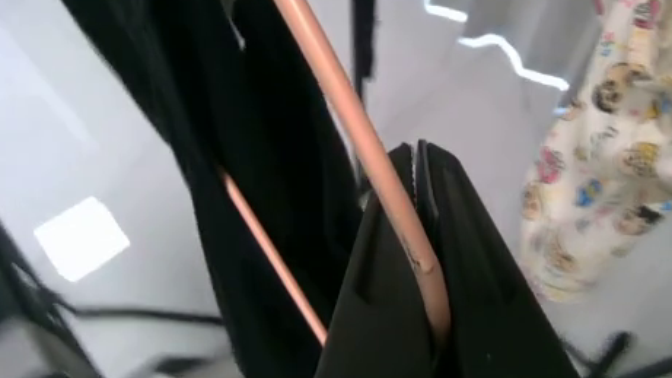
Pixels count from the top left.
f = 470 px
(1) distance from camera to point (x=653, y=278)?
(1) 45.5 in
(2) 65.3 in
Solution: 1
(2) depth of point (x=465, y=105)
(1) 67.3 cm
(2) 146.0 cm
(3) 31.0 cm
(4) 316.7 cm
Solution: 2
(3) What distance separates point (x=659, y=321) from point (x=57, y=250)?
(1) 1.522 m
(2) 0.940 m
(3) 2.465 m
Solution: 1
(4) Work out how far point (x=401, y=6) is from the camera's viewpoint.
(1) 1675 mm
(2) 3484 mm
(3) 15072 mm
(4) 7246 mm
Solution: 1
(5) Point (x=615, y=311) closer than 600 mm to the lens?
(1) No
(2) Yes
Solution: 1
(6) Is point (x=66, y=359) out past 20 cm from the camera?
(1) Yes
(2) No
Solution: 1
